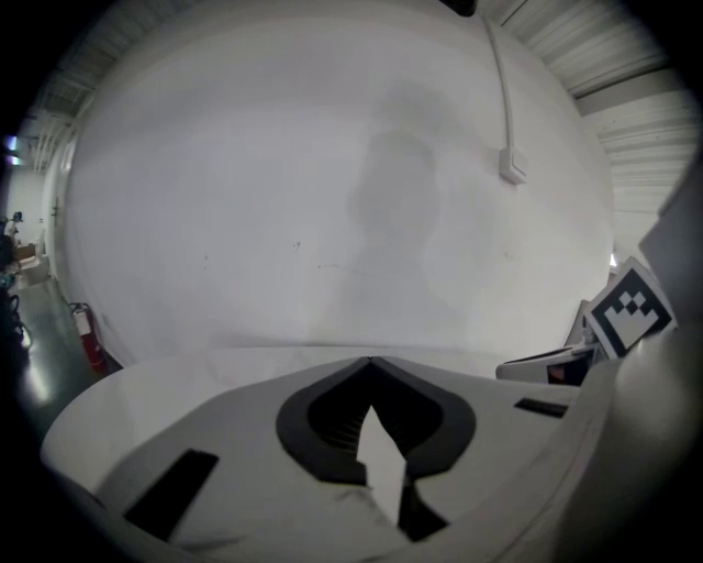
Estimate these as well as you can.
Does the point at <297, 352> appear deeper in the image than the point at <494, 349>?
no
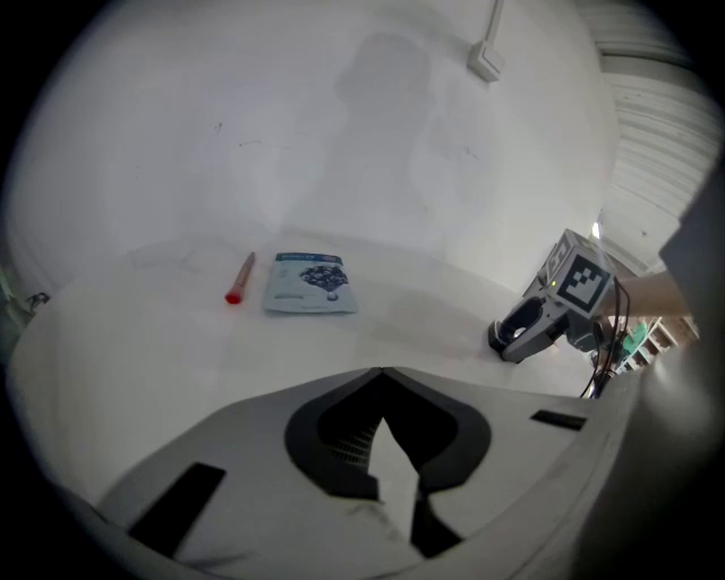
Does the point at <292, 249> appear deeper in the image than the point at <460, 204>?
no
